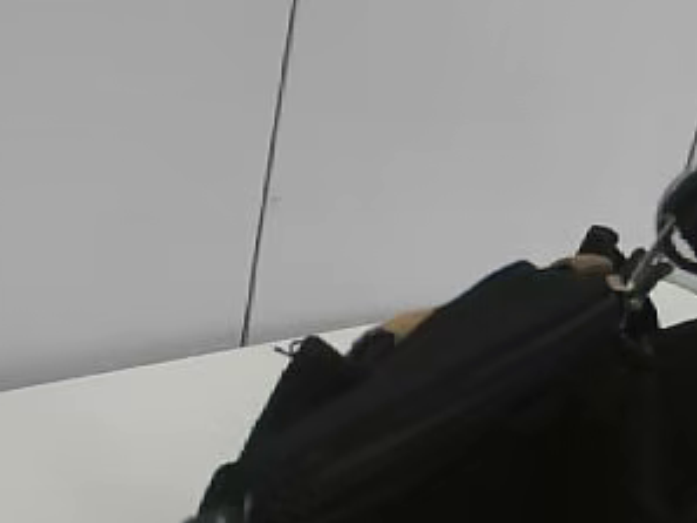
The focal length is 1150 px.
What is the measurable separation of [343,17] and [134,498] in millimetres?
302

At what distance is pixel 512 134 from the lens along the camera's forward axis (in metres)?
0.794

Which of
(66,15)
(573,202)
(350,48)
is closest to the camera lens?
(66,15)

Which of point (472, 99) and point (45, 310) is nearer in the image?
point (45, 310)

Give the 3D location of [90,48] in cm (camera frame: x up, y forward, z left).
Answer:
(10.4, 55.9, 12.6)

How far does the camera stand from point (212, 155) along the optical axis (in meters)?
0.630

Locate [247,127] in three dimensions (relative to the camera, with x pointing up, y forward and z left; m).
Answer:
(0.074, 0.640, 0.056)

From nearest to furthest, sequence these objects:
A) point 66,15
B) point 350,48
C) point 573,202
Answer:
point 66,15 → point 350,48 → point 573,202

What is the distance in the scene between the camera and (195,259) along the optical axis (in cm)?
64.8

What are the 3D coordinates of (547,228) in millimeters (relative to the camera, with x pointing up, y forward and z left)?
(24, 859, -144)

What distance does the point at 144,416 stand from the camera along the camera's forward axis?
569 millimetres

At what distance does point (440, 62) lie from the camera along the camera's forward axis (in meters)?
0.720

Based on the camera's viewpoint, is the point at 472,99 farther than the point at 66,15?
Yes

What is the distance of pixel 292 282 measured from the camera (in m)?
0.706

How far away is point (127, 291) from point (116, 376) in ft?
0.164

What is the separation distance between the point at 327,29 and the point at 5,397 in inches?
10.58

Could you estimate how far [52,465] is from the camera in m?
0.513

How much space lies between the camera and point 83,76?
561 millimetres

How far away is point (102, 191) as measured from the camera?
1.944ft

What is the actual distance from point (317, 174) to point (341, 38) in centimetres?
8.0

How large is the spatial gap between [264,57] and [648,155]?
1.283ft
